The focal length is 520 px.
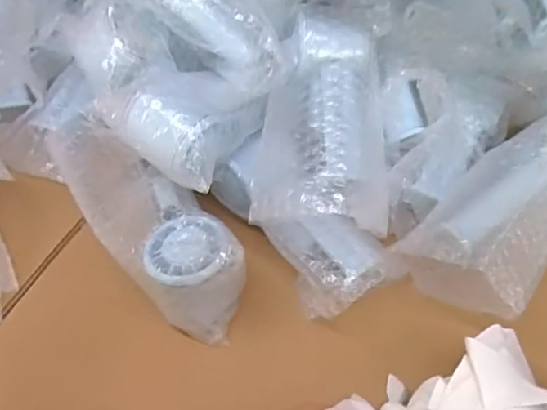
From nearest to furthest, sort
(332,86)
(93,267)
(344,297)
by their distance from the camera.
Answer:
(344,297) < (332,86) < (93,267)

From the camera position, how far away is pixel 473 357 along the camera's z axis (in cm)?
29.3

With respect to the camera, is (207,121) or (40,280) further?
(40,280)

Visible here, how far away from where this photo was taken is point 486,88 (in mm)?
444

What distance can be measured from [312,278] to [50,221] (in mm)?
228

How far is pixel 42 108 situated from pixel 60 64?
4.8 cm

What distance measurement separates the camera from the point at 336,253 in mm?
367

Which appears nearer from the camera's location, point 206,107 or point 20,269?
point 206,107

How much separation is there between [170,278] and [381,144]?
18.6cm

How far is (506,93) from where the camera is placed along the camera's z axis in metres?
0.448

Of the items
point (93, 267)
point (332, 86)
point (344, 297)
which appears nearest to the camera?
point (344, 297)

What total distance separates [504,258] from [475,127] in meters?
0.158

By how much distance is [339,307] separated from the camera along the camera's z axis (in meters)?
0.345

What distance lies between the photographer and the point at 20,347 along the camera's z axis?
38.3 centimetres

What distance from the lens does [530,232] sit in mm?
341

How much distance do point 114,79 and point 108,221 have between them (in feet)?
0.375

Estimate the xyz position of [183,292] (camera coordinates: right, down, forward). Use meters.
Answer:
(-0.058, 0.057, 0.338)

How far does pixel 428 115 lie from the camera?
1.433 feet

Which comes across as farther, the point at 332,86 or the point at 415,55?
the point at 415,55

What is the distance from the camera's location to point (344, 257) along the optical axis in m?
0.366

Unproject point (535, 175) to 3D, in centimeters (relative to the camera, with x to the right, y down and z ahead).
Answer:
(19.3, -2.2, 37.4)

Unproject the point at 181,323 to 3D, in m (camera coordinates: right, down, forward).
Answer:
(-0.063, 0.081, 0.359)

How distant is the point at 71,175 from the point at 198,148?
0.376ft
